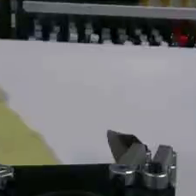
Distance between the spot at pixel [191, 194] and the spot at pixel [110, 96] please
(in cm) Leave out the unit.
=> 18.0
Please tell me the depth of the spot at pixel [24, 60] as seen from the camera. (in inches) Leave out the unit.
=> 19.9
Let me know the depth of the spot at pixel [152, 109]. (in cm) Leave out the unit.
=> 43.4
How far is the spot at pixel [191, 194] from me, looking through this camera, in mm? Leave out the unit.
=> 318
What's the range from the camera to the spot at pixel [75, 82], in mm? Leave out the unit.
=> 466
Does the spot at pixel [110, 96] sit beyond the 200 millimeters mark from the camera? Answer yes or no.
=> Yes.
